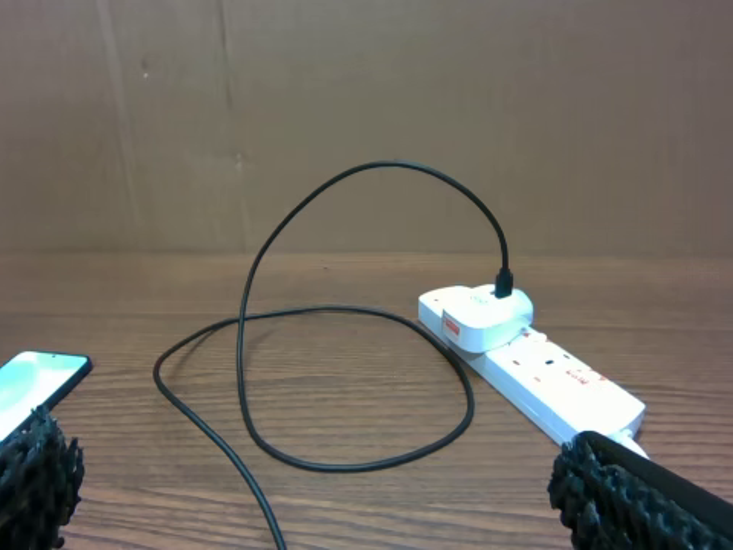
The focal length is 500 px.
A string stretched from pixel (468,268) to pixel (629,433) would measure 29.0 centimetres.
Between pixel (275,399) and pixel (144,97), the object deeper in the scene is pixel (144,97).
Relative to the camera, pixel (686,301) sits at a depth of 51.7 centimetres.
Measured from the camera, the farther of pixel (629,433) and pixel (523,208) is pixel (523,208).
The 3D distance between pixel (686,301) and pixel (275,399) comes to 41.9 centimetres.
Pixel (468,268) sits 59.1 centimetres from the camera.
Between pixel (523,208) and pixel (620,28), the distance is 20.7 centimetres.
